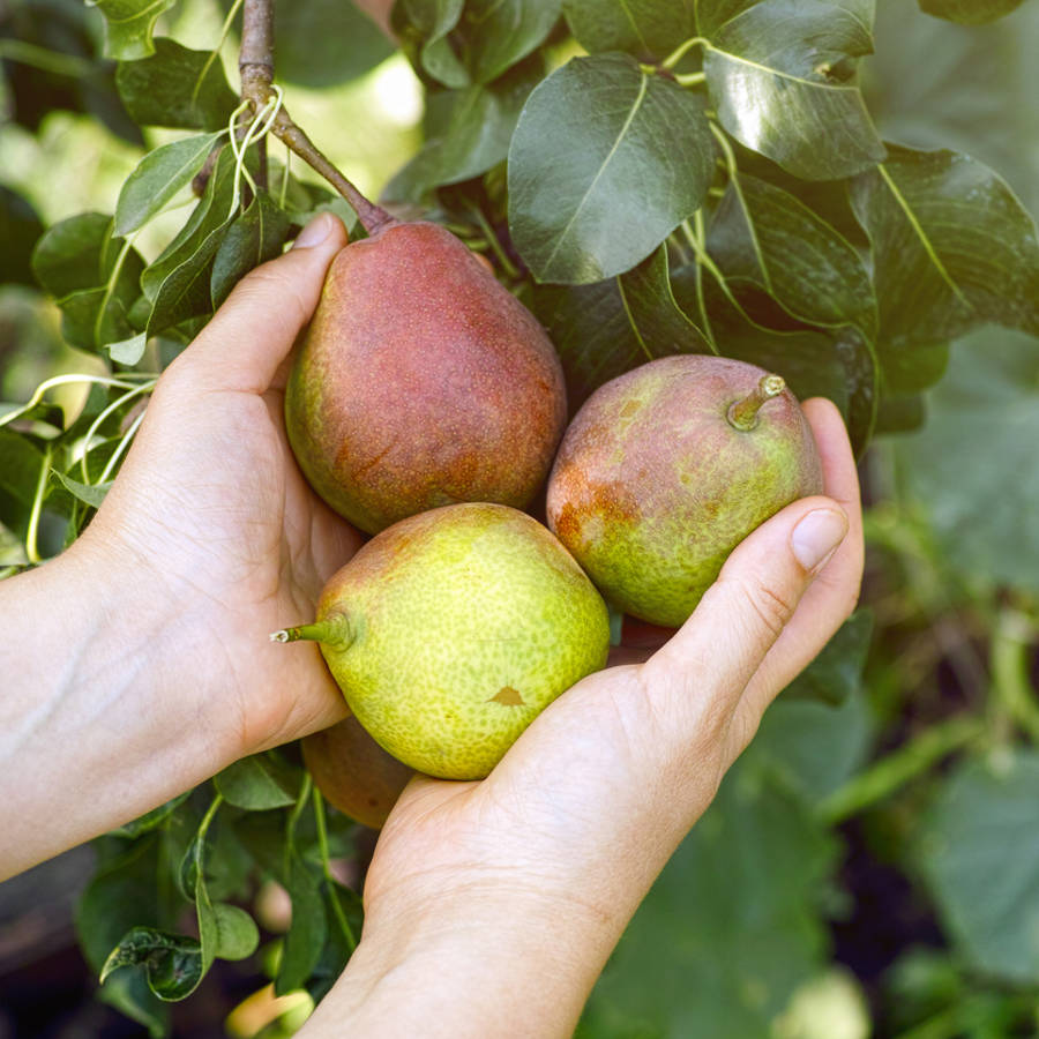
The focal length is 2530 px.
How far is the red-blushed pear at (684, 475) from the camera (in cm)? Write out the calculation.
Edge pixels: (581, 567), (781, 376)
Physical span ≈ 6.2 cm
Apparent span = √((781 − 581)² + (567 − 376)²) = 277 px
Distance = focal length × physical span / apparent span = 2530 × 6.2 / 277 = 56.6 cm
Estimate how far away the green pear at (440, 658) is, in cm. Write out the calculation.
Edge pixels: (364, 730), (558, 539)
Physical span ≈ 6.1 cm
Apparent span = √((558 − 364)² + (730 − 539)²) = 272 px
Distance = focal length × physical span / apparent span = 2530 × 6.1 / 272 = 56.7 cm
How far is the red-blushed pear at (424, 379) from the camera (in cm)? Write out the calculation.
Edge pixels: (392, 223), (392, 525)
Physical span ≈ 7.0 cm
Apparent span = 525 − 223 = 302 px
Distance = focal length × physical span / apparent span = 2530 × 7.0 / 302 = 58.6 cm
